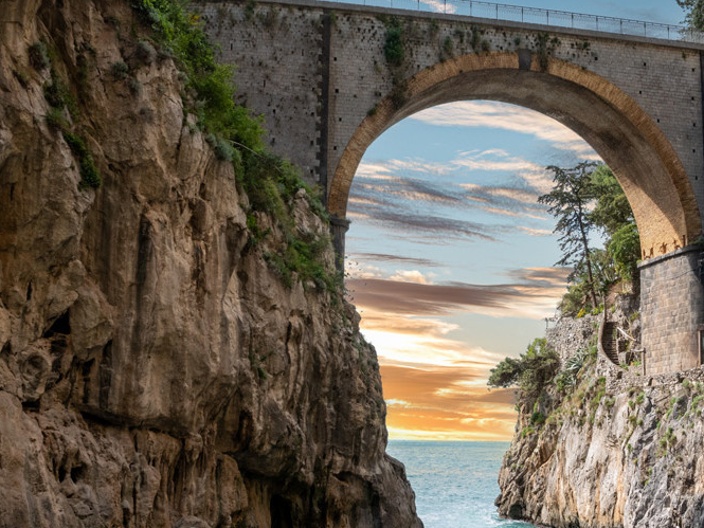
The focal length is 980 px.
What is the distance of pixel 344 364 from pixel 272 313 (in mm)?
3204

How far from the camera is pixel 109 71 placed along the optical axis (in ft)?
56.8

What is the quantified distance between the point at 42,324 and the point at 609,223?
32.5 meters

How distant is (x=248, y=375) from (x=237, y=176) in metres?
4.38

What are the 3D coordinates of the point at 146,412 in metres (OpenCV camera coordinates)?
(-3.53, 2.56, 16.91)

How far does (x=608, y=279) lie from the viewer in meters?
42.7

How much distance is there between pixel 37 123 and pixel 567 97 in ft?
67.7

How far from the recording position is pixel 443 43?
2977cm

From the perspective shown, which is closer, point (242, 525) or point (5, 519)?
point (5, 519)

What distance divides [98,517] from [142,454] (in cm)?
165

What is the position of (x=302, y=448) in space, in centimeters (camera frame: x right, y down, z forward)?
(-109, 404, 2136)

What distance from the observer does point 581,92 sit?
3119cm

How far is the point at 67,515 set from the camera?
1482 cm

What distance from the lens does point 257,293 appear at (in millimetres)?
20686

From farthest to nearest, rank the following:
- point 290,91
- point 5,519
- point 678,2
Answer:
point 678,2 > point 290,91 > point 5,519

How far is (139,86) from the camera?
57.3 feet

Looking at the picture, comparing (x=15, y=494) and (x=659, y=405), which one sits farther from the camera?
(x=659, y=405)

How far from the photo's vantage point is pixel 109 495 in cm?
1601

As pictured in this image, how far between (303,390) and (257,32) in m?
11.8

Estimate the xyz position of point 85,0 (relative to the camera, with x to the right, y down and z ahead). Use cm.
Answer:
(-465, -459, 1743)

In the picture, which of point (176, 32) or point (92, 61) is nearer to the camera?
point (92, 61)

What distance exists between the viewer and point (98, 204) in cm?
1667

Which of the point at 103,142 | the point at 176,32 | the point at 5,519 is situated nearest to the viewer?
the point at 5,519
